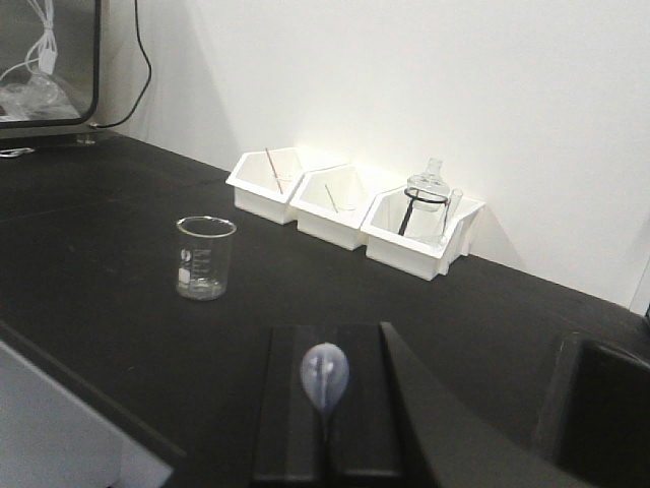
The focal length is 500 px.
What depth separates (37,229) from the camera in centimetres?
81.7

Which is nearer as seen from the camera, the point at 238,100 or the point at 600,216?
the point at 600,216

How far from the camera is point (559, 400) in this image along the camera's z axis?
0.614 m

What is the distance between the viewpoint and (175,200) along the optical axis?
1048 millimetres

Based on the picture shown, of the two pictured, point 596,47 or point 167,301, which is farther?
point 596,47

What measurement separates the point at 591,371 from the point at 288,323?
1.481ft

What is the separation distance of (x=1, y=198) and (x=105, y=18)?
0.661 meters

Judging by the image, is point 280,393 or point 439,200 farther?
point 439,200

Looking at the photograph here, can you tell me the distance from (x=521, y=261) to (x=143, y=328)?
0.728 metres

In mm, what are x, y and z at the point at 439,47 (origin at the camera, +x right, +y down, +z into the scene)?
(226, -361, 1000)

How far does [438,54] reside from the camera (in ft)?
3.294

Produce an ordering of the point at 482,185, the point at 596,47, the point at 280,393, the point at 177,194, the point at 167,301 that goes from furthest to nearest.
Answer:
the point at 177,194 > the point at 482,185 > the point at 596,47 > the point at 167,301 > the point at 280,393

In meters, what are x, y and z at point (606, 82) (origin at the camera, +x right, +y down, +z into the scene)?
(0.484, -0.253, 0.872)

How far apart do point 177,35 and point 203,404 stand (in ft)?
3.629

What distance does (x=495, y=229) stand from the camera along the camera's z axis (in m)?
1.017

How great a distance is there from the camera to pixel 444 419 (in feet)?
0.270

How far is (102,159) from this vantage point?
4.093 feet

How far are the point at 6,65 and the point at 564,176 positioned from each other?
1.234m

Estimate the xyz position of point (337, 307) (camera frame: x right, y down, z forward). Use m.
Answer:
(0.018, 0.115, 0.738)

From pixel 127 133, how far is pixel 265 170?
2.043 feet

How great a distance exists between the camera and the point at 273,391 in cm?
9.3

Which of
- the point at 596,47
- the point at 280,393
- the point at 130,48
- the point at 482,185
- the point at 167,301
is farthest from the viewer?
the point at 130,48

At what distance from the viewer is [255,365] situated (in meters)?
0.102
